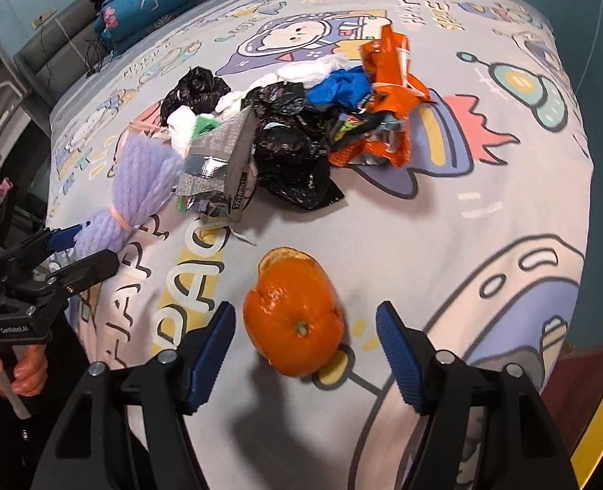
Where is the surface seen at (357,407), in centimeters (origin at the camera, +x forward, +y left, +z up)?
(11.5, -2.9, -8.6)

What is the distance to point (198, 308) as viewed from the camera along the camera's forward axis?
0.516 feet

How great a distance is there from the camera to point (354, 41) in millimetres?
275

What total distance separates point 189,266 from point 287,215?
0.079 meters

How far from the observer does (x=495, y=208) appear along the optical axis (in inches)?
5.54

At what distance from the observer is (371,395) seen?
116 millimetres

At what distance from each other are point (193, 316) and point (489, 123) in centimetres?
28.7

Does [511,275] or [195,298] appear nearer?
[511,275]

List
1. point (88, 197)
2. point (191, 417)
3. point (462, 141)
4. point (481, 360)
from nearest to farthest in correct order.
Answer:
1. point (481, 360)
2. point (191, 417)
3. point (462, 141)
4. point (88, 197)

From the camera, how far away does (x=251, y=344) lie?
0.142 m

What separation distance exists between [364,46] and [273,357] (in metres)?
0.230

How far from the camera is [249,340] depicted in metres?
0.143

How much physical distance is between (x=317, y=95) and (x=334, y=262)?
15.6 cm

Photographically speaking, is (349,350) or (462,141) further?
(462,141)

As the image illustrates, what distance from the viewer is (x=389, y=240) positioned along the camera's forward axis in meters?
0.151

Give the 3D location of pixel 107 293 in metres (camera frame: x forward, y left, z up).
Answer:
(0.179, 0.171, -0.044)

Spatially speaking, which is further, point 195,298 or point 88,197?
point 88,197

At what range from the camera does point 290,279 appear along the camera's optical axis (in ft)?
0.393

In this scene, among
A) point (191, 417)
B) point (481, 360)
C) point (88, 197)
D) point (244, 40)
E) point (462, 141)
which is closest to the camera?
point (481, 360)

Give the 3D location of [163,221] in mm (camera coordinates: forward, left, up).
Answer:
(199, 118, 19)

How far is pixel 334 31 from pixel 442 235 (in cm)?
37.0

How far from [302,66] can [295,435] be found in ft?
0.998

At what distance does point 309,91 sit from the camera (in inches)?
8.43
